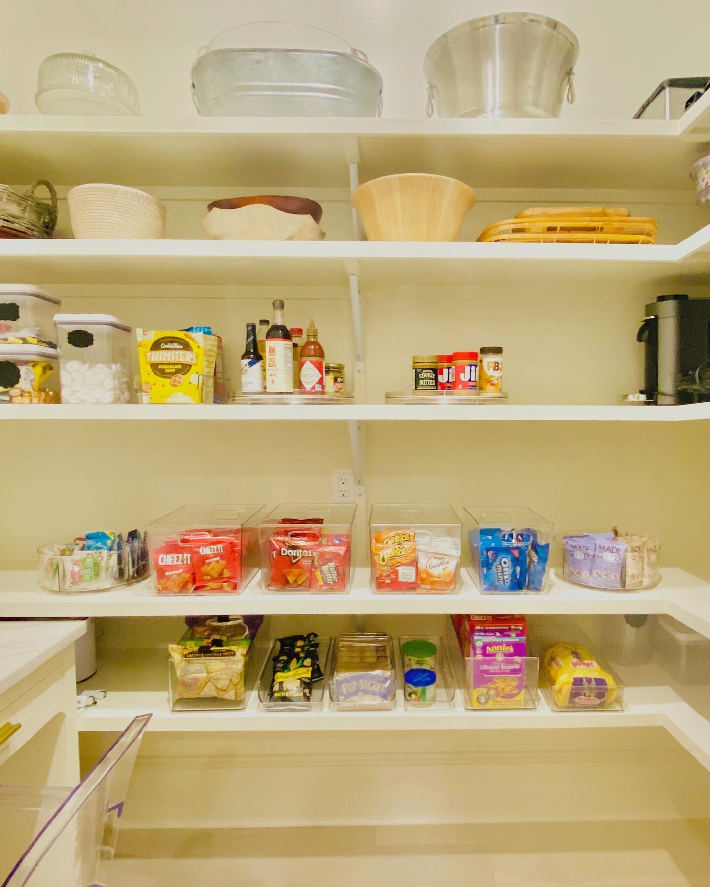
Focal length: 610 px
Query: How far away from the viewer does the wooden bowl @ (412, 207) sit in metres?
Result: Its depth is about 1.83m.
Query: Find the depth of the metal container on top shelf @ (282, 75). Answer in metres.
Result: Around 1.87m.
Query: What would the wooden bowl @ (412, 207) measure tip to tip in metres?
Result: Looks like 0.37m.
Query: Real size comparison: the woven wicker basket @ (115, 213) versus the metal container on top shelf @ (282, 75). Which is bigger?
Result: The metal container on top shelf wins.
